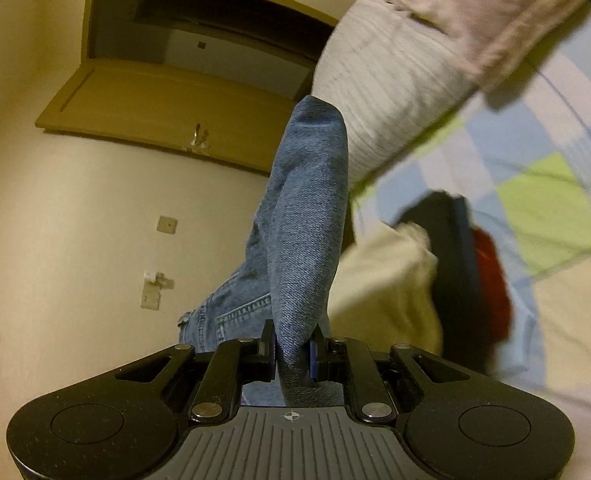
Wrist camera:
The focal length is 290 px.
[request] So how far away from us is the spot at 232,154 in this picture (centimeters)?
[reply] 168.8 centimeters
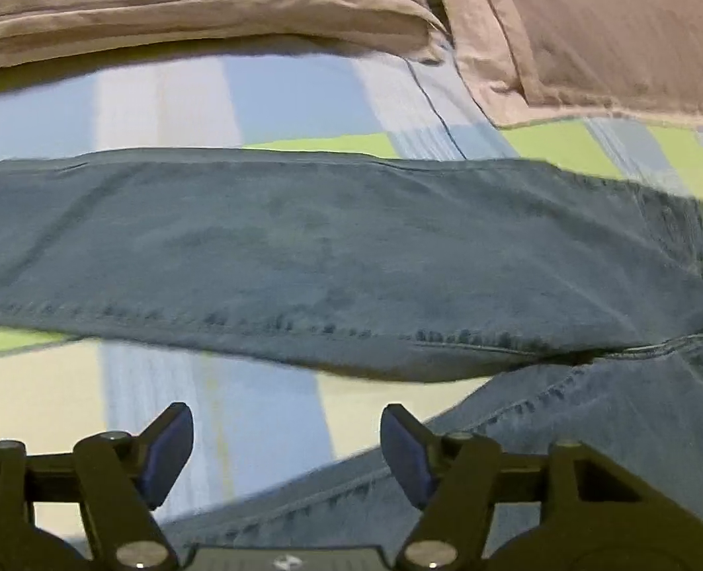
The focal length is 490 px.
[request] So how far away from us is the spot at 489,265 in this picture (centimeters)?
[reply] 40.2 centimeters
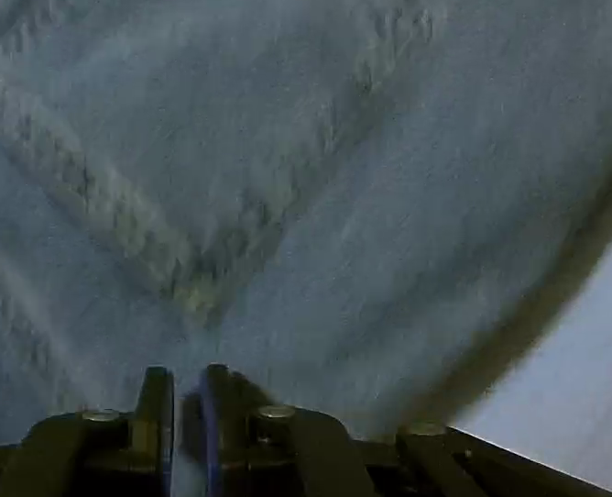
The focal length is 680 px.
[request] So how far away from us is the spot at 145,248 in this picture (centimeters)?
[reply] 18.7 centimeters
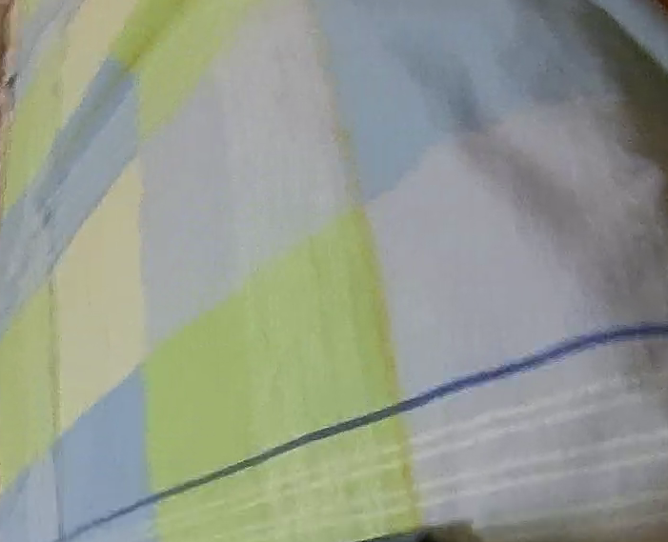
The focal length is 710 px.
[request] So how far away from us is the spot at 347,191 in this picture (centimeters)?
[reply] 25.0 centimeters
